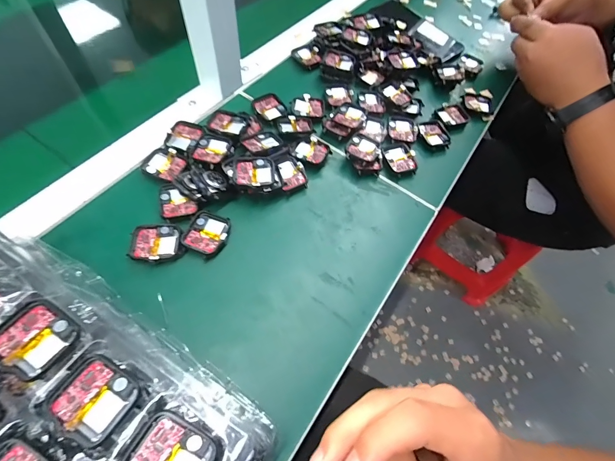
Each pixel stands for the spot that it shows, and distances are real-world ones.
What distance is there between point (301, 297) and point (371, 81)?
33.2 cm

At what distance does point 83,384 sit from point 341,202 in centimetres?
26.9

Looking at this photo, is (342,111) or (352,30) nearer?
(342,111)

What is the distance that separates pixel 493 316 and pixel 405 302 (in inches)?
12.86

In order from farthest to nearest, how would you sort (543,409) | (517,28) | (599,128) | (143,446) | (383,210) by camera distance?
(543,409) > (517,28) > (599,128) > (383,210) > (143,446)

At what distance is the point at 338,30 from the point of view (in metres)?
0.467

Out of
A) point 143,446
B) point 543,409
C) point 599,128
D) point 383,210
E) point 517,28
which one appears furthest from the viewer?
point 543,409

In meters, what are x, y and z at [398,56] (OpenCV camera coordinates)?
(0.129, -0.247, 0.448)

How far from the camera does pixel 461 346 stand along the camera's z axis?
3.401 feet

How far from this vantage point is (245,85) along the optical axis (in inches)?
17.09

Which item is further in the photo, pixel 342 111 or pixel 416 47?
pixel 416 47

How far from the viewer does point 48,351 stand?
0.651 feet

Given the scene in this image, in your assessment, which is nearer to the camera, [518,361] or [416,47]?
[416,47]

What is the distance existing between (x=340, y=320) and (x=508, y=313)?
110.8 cm

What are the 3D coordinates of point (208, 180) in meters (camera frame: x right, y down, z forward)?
(-0.101, -0.051, 0.330)

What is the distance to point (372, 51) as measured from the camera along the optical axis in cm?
46.2

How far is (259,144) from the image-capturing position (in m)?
0.362

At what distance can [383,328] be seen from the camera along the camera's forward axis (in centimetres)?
103.2

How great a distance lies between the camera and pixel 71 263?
0.281 m

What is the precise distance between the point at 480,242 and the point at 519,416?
0.636 metres

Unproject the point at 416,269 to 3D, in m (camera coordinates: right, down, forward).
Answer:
(0.406, 0.144, 1.166)

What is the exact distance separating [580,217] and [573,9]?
0.340 metres

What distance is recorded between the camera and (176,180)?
0.332 m
